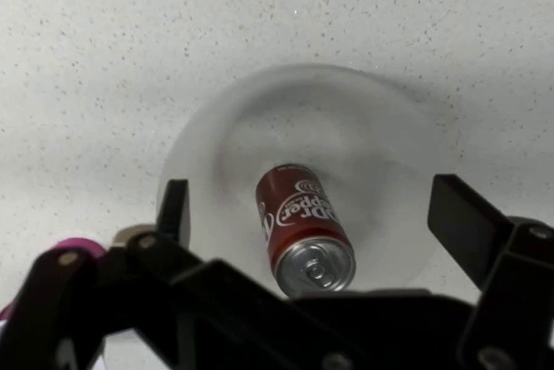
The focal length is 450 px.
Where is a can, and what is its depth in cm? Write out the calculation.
Location: (298, 204)
Opposite edges: (265, 237), (339, 221)
Apparent size = √((339 - 265)² + (237 - 221)²) = 76 px
True size ≈ 5.0 cm
Distance = focal length × true size / apparent size = 450 × 5.0 / 76 = 29.6 cm
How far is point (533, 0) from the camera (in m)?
0.336
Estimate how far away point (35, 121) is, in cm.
35.8
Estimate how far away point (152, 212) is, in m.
0.393
